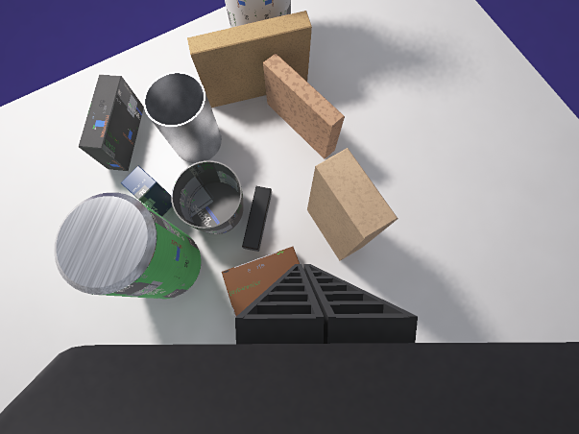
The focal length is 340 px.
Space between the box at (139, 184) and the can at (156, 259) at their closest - 1.5 centimeters
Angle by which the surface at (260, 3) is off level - 90°
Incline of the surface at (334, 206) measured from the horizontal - 90°
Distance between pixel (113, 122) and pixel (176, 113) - 6.0 centimeters
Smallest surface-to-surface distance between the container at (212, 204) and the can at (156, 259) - 0.7 centimeters
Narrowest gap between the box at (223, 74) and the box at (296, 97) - 0.4 centimeters
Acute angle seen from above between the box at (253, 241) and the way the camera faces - 10°
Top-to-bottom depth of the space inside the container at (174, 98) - 7.4 centimeters
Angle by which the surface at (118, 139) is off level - 90°
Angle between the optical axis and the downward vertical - 15°
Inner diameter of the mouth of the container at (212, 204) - 6.0 centimeters
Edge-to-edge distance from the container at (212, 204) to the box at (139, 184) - 1.1 centimeters
